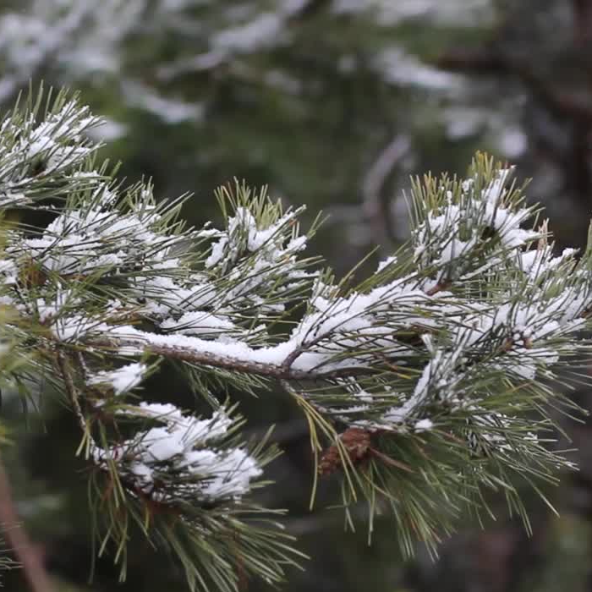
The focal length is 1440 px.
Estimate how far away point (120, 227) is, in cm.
104.4
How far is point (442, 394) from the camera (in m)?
0.940
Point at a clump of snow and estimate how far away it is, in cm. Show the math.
Location: (183, 457)
Edge pixels: (96, 450), (260, 474)
Apparent size = √((260 - 96)² + (474 - 450)²) = 166 px
Actual size ≈ 11.0 cm
Depth = focal length × actual size / apparent size = 1440 × 11.0 / 166 = 95.4 cm
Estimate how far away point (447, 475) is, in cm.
96.8
